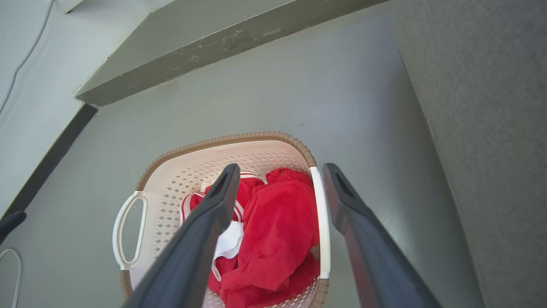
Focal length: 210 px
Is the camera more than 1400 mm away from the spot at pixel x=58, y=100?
No.
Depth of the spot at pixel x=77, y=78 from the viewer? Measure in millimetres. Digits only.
672
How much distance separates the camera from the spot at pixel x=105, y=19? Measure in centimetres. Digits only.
64.0
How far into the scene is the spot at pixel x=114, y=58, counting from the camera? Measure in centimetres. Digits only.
62.8
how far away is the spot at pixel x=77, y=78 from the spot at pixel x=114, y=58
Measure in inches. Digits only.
7.1
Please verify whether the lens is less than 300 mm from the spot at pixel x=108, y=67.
No.
